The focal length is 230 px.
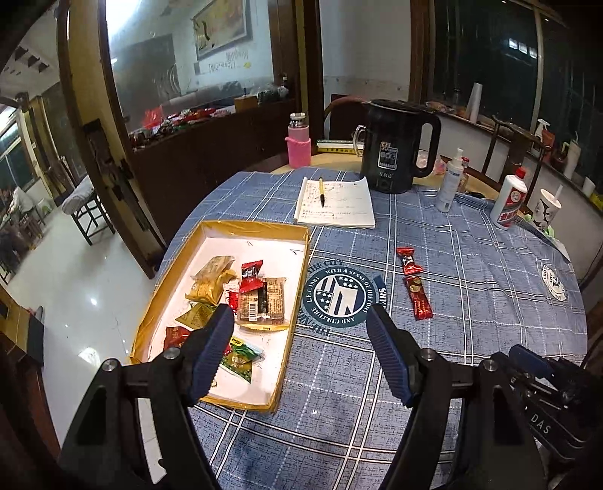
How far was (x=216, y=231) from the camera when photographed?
1.501 ft

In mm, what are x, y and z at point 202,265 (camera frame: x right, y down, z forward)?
(-183, 32, 414)

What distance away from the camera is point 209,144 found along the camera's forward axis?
124.5cm

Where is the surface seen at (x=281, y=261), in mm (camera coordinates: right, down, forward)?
(-32, 23, 414)

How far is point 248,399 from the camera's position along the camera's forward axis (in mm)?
246

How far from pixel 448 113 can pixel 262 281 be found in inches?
62.93

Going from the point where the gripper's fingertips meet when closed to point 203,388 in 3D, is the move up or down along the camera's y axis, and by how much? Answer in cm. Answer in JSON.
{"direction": "down", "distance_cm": 1.7}

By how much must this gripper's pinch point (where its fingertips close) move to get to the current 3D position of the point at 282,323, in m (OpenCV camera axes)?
(-0.023, 0.071, 0.186)

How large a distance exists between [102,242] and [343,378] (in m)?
2.478

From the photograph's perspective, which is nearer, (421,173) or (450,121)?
(421,173)

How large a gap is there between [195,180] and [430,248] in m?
1.338

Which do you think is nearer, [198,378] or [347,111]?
[198,378]

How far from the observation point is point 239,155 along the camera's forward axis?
4.702ft

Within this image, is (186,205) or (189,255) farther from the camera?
(186,205)

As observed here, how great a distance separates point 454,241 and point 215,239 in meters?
0.523

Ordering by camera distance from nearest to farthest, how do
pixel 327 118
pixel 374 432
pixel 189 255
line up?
1. pixel 374 432
2. pixel 189 255
3. pixel 327 118

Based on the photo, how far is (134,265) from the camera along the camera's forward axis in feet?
4.816

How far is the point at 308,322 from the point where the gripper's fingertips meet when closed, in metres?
0.213

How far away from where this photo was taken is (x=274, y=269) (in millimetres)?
402

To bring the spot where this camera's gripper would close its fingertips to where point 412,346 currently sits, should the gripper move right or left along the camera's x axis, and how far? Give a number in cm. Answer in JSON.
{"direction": "right", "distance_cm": 4.5}

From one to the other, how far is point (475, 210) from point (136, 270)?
6.507 ft

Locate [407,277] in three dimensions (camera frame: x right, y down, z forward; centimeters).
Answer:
(19.0, 5.1, 37.5)

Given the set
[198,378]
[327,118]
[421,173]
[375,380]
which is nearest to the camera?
[198,378]

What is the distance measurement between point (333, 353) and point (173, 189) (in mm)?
1331

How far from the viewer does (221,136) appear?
50.05 inches

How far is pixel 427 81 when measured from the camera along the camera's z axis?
1.119 m

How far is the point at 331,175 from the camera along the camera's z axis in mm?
646
